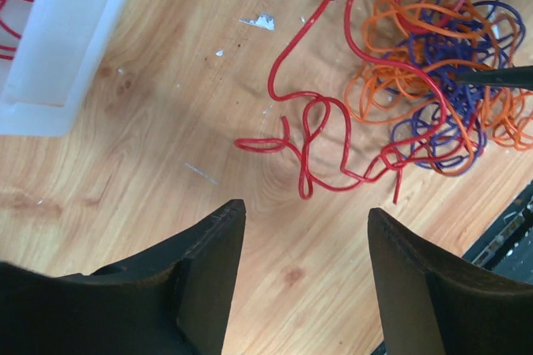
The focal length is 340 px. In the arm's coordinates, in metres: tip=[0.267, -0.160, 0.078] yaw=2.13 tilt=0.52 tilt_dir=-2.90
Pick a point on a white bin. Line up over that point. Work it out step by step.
White bin: pixel (28, 90)
Where the gripper would land: (287, 157)
Error right in the picture ≈ -0.107 m
Error up in the picture ≈ 0.051 m
Picture right, in the arm's axes = (cos(yaw), sin(yaw)) = (cos(2.13), sin(2.13)) = (-0.531, 0.848)
Picture up, in the arm's axes = (-sin(yaw), cos(yaw)) = (-0.848, -0.531)
Move = error right · picture right + error up · picture up = -0.107 · (-0.531, 0.848) + 0.051 · (-0.848, -0.531) = (0.014, -0.118) m
Target = tip + move = (0.267, -0.160) + (0.014, -0.118) = (0.281, -0.278) m
Length of the move = √(0.014² + (-0.118)²) = 0.119 m
Lined up already (within 0.02 m)? 0.119 ≥ 0.02, so no
